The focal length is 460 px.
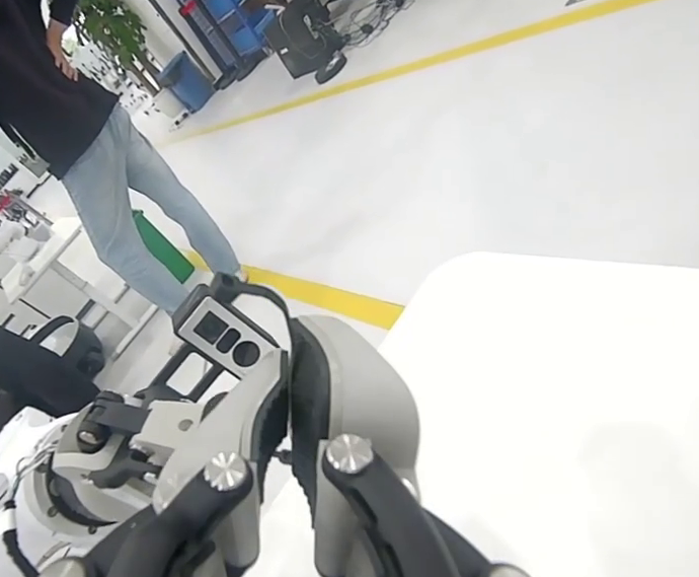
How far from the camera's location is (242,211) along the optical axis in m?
2.780

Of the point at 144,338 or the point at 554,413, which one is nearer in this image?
the point at 554,413

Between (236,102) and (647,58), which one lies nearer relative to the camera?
(647,58)

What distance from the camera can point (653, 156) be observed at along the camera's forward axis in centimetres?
146.7

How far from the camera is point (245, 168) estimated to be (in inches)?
127.28

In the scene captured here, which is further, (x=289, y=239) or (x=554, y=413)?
(x=289, y=239)

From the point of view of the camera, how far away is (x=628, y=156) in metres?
1.514

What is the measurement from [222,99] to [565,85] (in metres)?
3.925

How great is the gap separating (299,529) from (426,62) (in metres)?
2.758

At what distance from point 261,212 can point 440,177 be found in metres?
1.109

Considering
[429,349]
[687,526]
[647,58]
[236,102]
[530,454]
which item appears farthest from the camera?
[236,102]

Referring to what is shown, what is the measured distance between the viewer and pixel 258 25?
4587mm

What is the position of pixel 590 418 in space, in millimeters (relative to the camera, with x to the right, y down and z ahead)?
(178, 101, 359)

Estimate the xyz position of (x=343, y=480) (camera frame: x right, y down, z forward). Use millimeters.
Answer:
(-1, 36, 81)

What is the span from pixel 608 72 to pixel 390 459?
2071 millimetres

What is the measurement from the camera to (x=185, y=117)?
5415 mm

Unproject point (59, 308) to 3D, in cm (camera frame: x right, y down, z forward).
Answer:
(-187.0, 13.0, 265.5)

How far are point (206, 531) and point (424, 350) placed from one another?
1.401ft

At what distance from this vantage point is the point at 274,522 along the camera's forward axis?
1.389ft

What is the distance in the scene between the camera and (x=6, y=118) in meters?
1.385

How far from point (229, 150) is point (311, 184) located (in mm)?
1515

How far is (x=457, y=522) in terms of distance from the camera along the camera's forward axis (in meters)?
0.347

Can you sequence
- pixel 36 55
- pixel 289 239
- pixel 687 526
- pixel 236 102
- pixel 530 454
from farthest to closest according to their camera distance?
pixel 236 102 → pixel 289 239 → pixel 36 55 → pixel 530 454 → pixel 687 526
